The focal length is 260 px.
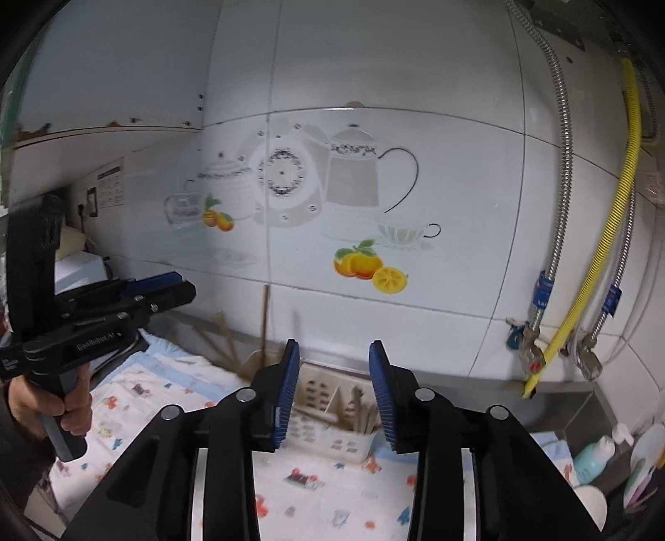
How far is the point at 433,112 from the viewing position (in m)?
0.232

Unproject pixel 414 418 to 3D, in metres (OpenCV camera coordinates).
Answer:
(0.026, 0.043, 0.071)

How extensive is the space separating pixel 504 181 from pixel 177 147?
495mm

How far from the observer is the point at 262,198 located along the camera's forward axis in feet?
1.099

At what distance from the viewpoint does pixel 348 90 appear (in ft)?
0.810

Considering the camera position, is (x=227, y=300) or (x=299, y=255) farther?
(x=227, y=300)

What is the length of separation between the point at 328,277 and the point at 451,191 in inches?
7.81

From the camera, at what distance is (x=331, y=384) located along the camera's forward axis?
0.331 m

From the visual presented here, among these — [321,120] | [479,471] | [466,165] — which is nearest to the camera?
[479,471]

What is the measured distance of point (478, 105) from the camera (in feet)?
0.688

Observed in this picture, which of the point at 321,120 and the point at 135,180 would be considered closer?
the point at 321,120

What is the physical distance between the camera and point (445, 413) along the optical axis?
0.069 metres

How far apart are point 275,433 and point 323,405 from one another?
1.059ft

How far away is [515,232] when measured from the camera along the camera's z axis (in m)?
0.255

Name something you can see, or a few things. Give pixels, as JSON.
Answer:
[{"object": "patterned cloth", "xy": [166, 400]}]

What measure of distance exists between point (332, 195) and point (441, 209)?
135 mm

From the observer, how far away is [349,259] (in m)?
0.335

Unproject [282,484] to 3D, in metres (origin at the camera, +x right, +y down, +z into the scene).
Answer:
(-0.070, 0.291, 0.282)
